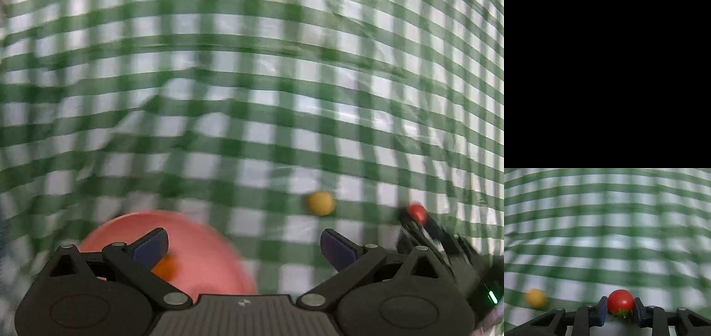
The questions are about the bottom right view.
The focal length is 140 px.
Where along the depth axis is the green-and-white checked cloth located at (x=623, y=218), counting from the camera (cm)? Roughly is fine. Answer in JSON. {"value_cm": 29}
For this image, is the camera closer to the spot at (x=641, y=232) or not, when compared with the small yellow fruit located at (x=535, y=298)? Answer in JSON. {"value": false}
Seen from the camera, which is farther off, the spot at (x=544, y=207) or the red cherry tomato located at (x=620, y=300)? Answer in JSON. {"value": "spot at (x=544, y=207)"}
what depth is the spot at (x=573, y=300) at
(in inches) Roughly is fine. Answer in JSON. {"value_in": 7}
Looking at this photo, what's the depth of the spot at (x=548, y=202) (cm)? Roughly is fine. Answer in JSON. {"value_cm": 32}
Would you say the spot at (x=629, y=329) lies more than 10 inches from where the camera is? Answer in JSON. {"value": false}
